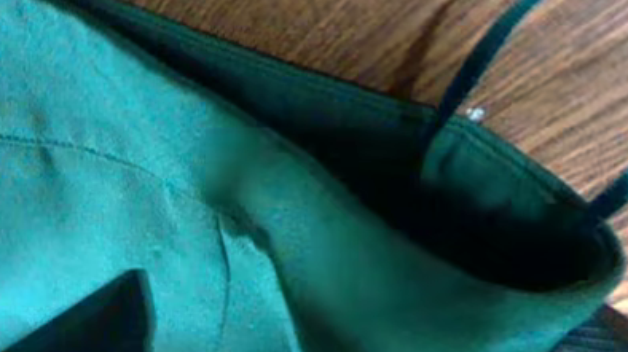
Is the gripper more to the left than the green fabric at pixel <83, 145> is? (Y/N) N
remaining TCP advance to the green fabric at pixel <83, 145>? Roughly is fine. 2 cm
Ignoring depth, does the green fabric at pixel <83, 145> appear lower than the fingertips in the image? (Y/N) N
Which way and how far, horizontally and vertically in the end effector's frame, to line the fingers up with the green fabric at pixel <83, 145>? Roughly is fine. left 5 cm; up 2 cm
